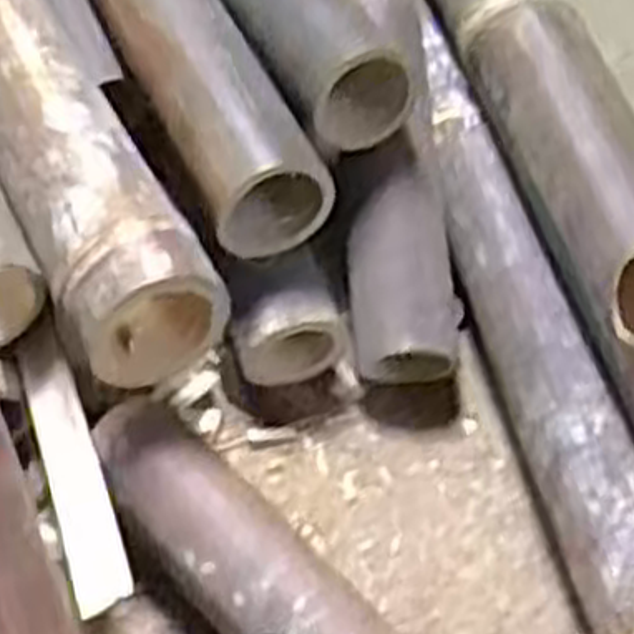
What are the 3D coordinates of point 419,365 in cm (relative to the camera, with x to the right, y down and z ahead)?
(6.1, 2.9, 79.6)

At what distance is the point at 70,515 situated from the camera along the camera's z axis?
0.768 m

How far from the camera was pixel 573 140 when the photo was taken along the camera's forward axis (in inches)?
30.18

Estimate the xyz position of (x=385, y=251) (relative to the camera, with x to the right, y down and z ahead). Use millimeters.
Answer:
(43, -42, 816)

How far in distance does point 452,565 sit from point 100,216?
0.280 meters

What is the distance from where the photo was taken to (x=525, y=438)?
742 mm

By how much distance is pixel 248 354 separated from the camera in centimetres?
77.1

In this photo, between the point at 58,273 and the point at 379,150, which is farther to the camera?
the point at 379,150

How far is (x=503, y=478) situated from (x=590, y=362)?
0.313 feet

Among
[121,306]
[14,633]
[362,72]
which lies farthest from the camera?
[362,72]

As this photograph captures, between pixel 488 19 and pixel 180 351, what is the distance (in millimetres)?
309

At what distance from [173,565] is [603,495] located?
0.750 ft

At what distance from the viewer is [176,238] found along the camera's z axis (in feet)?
2.240

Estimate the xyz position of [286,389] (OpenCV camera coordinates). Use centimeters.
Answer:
(-2.0, 4.5, 80.8)

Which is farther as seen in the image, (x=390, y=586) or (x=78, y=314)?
(x=390, y=586)

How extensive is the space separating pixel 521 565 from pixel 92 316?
282 mm

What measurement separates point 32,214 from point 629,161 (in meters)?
0.343

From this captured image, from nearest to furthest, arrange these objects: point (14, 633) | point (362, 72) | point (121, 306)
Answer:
point (14, 633) → point (121, 306) → point (362, 72)

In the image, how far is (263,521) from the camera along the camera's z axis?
0.682 m

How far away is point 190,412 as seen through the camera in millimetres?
797

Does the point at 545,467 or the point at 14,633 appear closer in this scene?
the point at 14,633

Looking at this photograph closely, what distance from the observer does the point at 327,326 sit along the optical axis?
76.4cm

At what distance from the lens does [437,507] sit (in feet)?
2.528
